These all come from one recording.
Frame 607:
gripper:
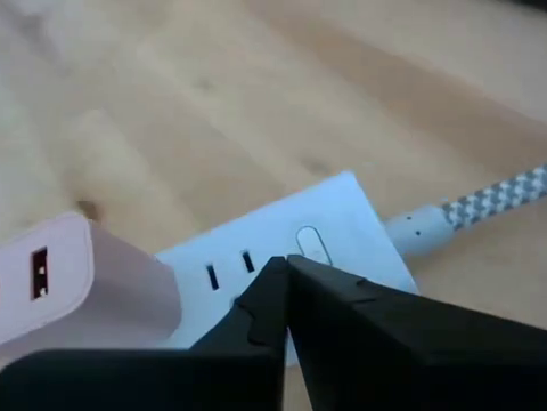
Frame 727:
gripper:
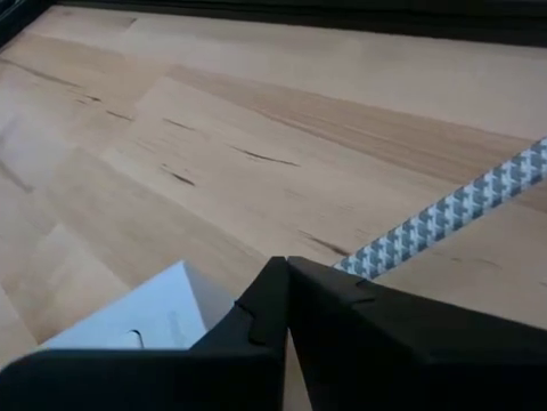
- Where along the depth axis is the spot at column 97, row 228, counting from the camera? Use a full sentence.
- From the lens, the spot at column 97, row 228 is about 18.9 centimeters away.
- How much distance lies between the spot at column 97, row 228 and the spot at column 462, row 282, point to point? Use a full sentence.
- The vector from the spot at column 97, row 228 to the spot at column 462, row 282 has a length of 16.8 centimeters.
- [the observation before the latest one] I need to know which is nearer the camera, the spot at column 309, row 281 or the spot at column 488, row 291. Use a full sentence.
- The spot at column 309, row 281 and the spot at column 488, row 291 differ in depth, and the closer of them is the spot at column 309, row 281.
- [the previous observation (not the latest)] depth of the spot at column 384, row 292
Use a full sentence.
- From where the picture was taken, the spot at column 384, row 292 is about 7.4 centimeters away.
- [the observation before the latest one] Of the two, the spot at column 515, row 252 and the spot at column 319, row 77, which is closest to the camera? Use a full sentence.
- The nearer to the camera, of the spot at column 515, row 252 and the spot at column 319, row 77, is the spot at column 515, row 252.
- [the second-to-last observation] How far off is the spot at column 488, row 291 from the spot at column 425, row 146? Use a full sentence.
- The direct distance between the spot at column 425, row 146 and the spot at column 488, row 291 works out to 6.1 centimeters.
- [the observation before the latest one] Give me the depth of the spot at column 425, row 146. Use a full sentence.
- The spot at column 425, row 146 has a depth from the camera of 15.7 centimeters.
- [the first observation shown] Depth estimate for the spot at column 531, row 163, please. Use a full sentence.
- Measured from the camera, the spot at column 531, row 163 is 14.5 centimeters away.
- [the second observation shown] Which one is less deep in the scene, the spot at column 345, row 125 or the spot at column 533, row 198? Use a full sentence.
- Looking at the spot at column 345, row 125 and the spot at column 533, row 198, the camera sits closer to the spot at column 533, row 198.
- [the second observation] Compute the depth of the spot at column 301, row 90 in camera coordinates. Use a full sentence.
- Looking through the camera, the spot at column 301, row 90 is about 20.0 centimeters away.
